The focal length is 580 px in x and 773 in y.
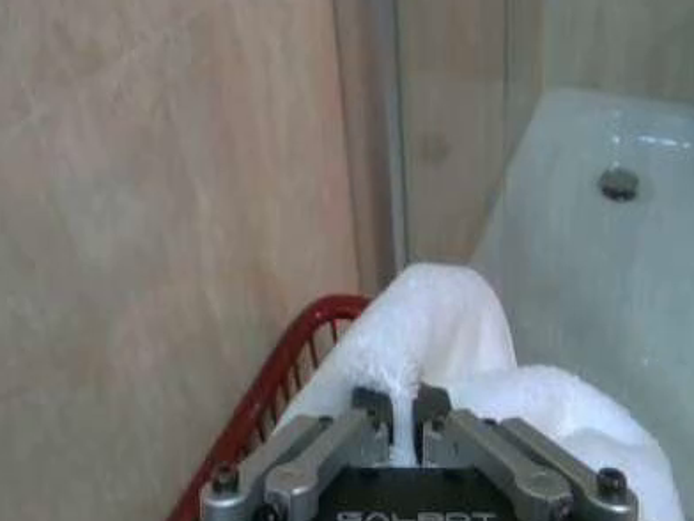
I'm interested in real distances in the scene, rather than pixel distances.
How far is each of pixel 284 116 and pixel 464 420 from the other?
0.996 ft

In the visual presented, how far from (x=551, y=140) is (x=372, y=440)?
343 millimetres

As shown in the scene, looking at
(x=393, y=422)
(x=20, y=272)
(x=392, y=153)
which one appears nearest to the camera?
(x=393, y=422)

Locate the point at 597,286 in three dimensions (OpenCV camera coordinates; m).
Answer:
(0.213, 0.016, 0.485)

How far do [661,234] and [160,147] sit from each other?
0.369 metres

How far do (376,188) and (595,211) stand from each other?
18.7cm

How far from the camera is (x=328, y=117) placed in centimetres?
48.3

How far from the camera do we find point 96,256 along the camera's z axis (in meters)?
0.310

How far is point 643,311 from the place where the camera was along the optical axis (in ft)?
1.558

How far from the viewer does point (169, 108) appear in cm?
33.4

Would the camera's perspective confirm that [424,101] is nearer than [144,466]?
No

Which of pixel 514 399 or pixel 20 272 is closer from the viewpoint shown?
pixel 514 399

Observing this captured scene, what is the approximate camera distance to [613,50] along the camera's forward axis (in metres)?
0.401

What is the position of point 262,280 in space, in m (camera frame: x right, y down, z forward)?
(-0.063, 0.011, 0.442)

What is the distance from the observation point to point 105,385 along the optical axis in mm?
330

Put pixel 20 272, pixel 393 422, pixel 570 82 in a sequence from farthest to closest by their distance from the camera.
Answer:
1. pixel 570 82
2. pixel 20 272
3. pixel 393 422

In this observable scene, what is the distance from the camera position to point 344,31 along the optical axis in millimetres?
467

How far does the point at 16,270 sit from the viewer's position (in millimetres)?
274

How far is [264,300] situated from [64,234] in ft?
0.586

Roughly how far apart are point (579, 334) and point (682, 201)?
13.0 centimetres

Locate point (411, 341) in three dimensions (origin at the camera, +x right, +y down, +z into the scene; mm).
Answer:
(22, 20, 197)

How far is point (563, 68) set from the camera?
42.2 cm

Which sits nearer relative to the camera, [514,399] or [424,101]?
[514,399]
